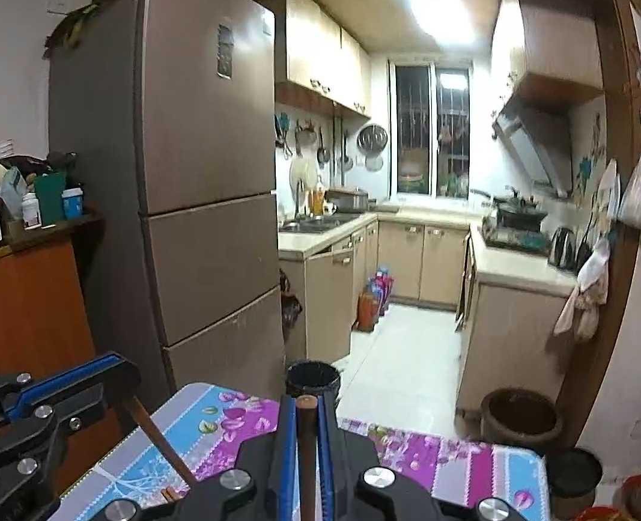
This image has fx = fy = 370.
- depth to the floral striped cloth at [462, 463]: 0.54 metres
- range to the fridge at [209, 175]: 0.97 metres
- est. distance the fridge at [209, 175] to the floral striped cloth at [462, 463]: 0.92 metres
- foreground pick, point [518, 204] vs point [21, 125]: Point [21, 125]
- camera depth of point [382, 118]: 3.27 metres
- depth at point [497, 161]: 2.92 metres
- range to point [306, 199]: 2.95 metres
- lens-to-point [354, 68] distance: 2.72 metres
